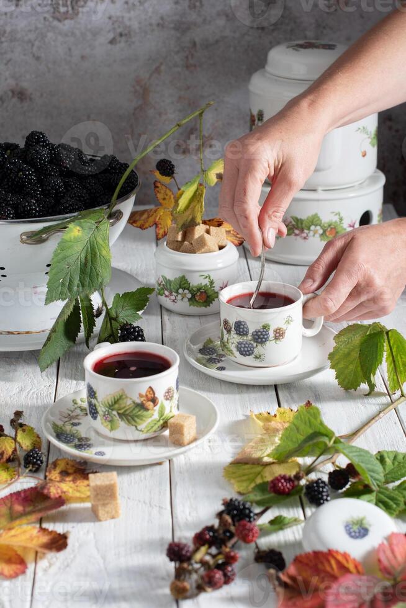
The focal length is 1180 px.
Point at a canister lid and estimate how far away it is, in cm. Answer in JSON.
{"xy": [302, 59], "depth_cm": 133.4}
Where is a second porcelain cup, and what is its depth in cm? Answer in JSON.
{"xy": [264, 326], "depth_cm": 107.2}
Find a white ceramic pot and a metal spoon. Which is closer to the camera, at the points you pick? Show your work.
White ceramic pot: pixel (291, 82), depth ≈ 135.0 cm
Metal spoon: pixel (260, 277), depth ≈ 113.3 cm
Compare the depths: 113.3 < 135.0
Closer to the camera: metal spoon
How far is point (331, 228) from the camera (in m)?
1.383
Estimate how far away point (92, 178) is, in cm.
117.0
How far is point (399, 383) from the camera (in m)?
1.056
